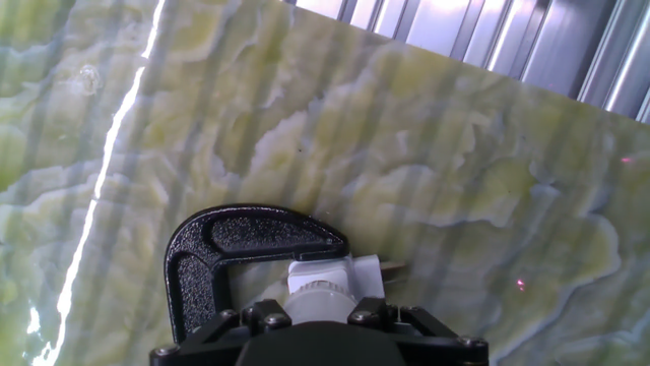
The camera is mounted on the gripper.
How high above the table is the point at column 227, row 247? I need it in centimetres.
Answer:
1.7
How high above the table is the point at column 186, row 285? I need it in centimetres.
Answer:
1.6
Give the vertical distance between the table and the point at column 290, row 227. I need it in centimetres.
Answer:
1.9
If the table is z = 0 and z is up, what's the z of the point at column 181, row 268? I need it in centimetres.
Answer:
1.6
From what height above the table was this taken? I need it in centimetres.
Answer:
31.8
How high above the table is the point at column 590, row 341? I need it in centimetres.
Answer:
0.0
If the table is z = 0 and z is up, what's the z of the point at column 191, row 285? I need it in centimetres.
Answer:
1.6
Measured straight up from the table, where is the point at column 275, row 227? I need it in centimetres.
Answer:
1.8
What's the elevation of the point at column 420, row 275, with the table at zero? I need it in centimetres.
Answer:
0.0
